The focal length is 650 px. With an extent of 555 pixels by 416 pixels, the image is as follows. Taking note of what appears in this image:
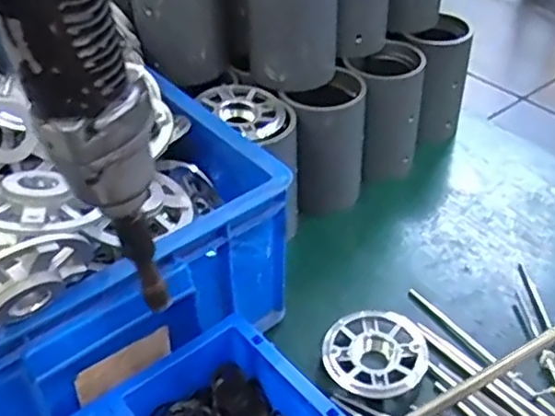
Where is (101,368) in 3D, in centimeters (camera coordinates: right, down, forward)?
(-11.7, 10.7, 43.9)

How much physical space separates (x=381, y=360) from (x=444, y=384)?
5.0 cm

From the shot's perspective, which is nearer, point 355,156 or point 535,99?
point 355,156

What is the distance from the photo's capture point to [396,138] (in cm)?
64.8

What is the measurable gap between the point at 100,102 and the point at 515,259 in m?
0.454

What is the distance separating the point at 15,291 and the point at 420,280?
0.350 meters

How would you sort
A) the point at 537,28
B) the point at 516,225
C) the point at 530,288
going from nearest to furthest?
the point at 530,288, the point at 516,225, the point at 537,28

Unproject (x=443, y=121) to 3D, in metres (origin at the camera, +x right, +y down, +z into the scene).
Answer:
(0.180, -0.095, 0.694)

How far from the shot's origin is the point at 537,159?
2.284 ft

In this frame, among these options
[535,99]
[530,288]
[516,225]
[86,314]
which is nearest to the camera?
[86,314]

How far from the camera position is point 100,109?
0.771 ft

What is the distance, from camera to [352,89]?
1.982ft

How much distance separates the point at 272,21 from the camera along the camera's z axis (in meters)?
0.558

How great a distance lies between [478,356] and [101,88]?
15.02 inches

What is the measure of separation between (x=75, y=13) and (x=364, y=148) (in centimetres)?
44.2

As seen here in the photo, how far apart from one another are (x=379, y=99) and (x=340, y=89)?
0.126 feet

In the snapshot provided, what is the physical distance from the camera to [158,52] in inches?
23.20

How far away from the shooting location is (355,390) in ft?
1.552

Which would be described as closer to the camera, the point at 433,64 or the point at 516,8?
the point at 433,64

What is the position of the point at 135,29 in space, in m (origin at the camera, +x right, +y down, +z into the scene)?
(-0.126, -0.158, 0.582)

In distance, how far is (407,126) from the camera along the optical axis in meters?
0.645

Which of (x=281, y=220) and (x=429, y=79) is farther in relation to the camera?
(x=429, y=79)

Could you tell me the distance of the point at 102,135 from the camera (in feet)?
0.785
